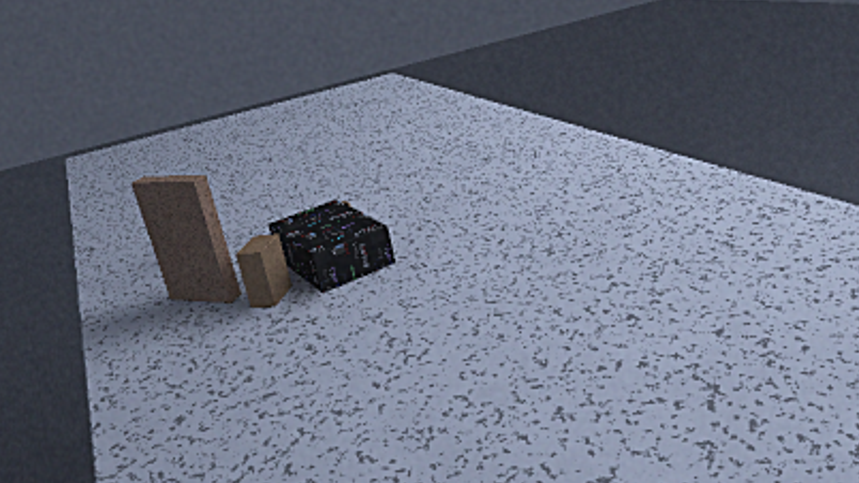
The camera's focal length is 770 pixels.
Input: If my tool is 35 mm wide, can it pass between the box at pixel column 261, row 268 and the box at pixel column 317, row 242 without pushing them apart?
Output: No
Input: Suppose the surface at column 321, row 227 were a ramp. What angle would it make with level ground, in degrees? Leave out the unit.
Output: 0
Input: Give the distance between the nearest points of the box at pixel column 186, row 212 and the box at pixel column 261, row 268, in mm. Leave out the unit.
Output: 26
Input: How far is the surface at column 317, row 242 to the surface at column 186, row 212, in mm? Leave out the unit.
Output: 136
